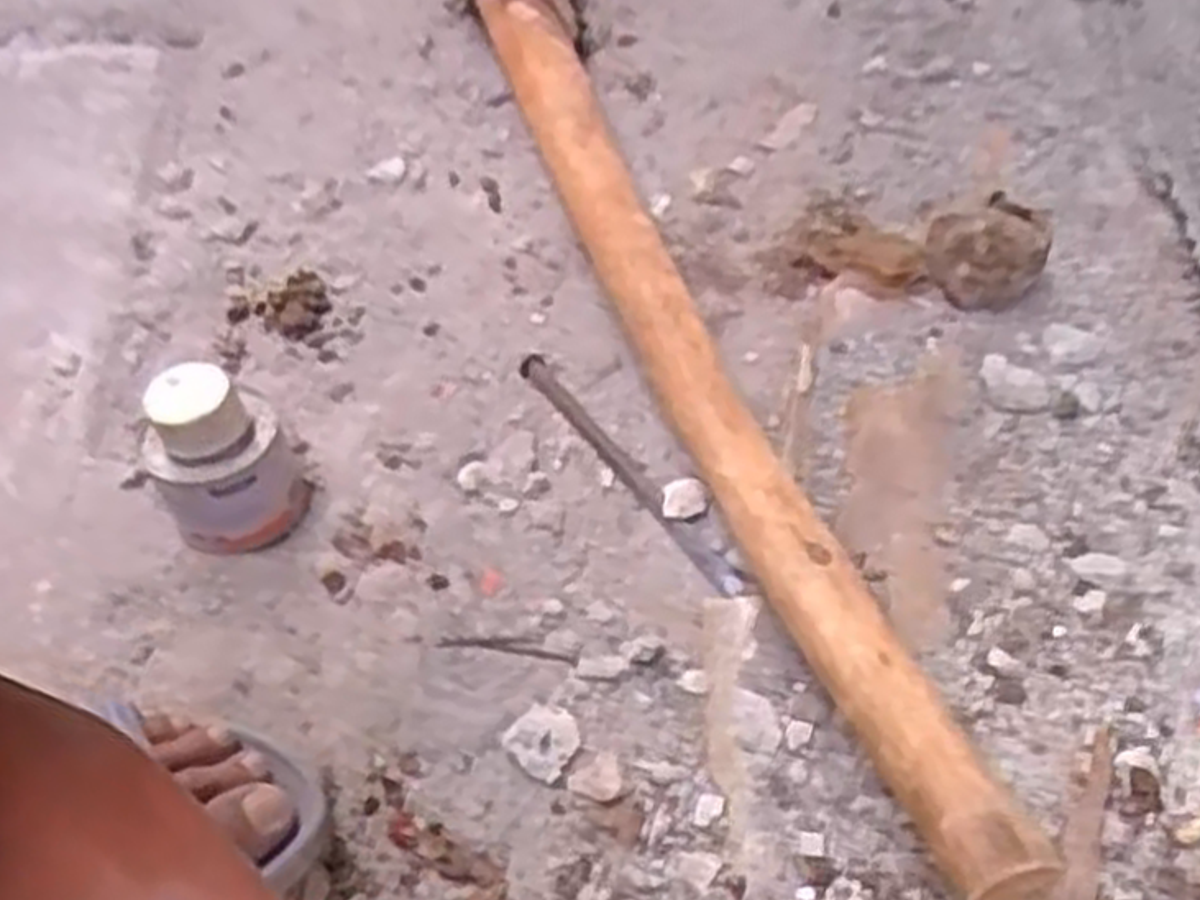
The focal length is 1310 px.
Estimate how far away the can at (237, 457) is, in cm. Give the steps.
Edge pixels: (213, 363), (213, 554)
Actual size ≈ 9.1 cm
Size in the image = 554 - 363 = 191 px
Depth = focal length · actual size / size in the image = 1310 · 9.1 / 191 = 62.4 cm
